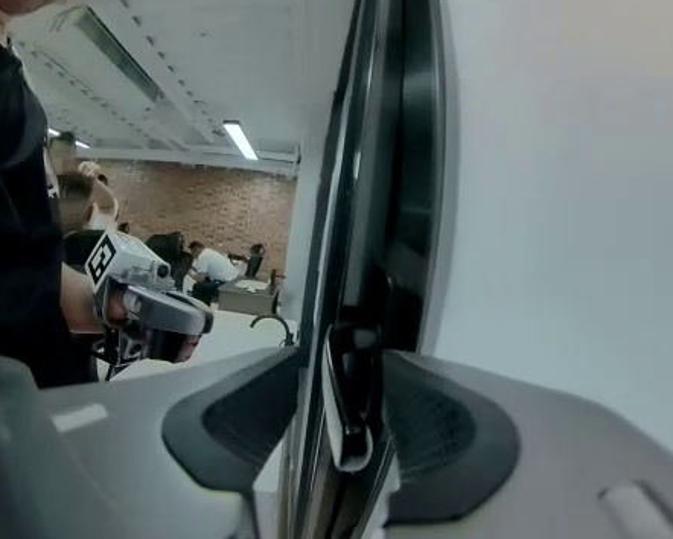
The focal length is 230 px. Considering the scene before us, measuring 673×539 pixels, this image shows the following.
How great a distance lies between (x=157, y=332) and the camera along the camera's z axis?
0.235 metres

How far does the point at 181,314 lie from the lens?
213 mm

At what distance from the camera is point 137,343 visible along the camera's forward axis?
0.226 metres

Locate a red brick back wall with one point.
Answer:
(192, 186)

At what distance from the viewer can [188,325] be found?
0.214m
